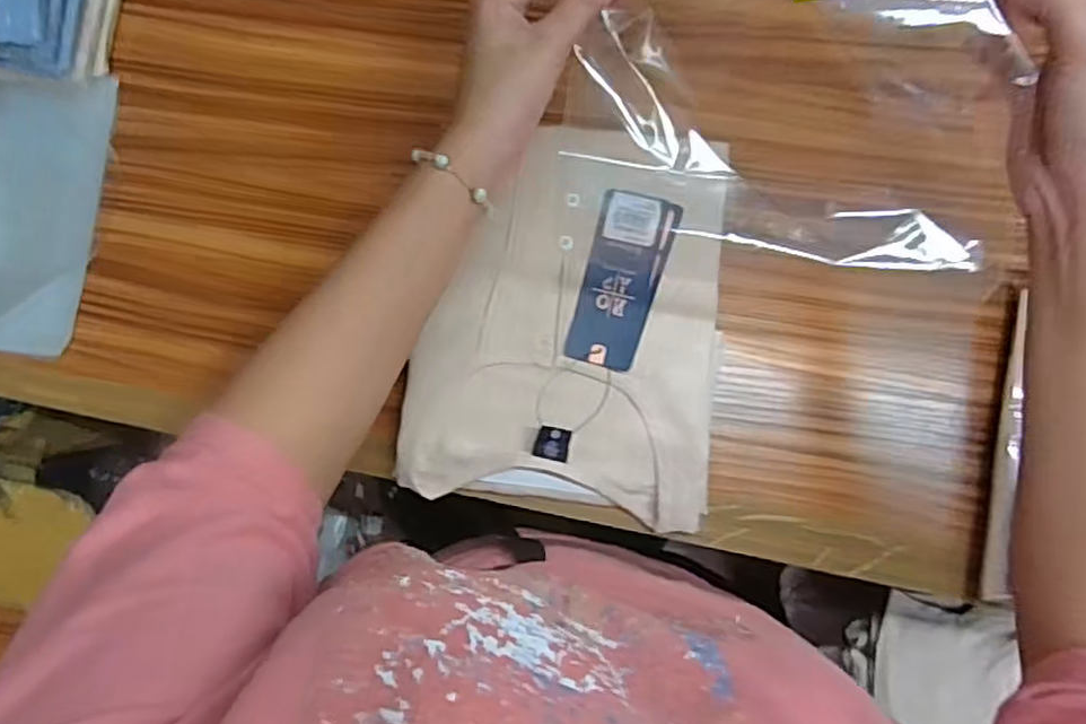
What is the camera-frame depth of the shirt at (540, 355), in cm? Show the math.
Edges: (561, 125), (561, 498)
Real size across the view: about 25.9 cm
Size in pixels = 498 - 125 = 373 px
Focal length: about 750 px
Depth = focal length * real size / size in pixels = 750 * 25.9 / 373 = 52.1 cm
